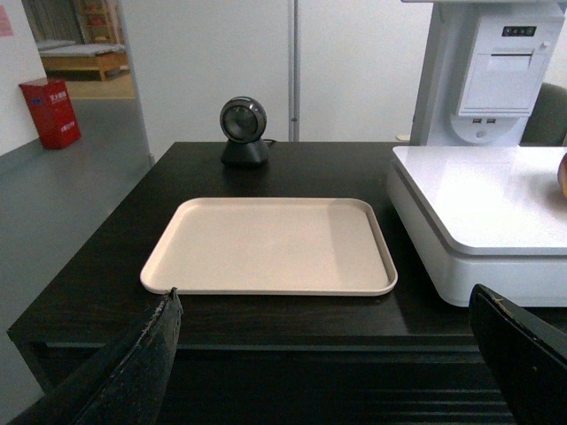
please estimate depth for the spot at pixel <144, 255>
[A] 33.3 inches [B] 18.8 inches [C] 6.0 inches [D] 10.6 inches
B
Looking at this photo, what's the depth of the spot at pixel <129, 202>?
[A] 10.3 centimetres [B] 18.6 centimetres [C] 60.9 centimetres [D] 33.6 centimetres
C
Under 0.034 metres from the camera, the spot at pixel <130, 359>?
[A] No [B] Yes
A
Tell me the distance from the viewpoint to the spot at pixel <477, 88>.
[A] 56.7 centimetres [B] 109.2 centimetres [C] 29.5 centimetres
A
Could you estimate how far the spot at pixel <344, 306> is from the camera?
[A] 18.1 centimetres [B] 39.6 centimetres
B
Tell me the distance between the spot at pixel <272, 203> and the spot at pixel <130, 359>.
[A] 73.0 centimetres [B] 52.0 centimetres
B
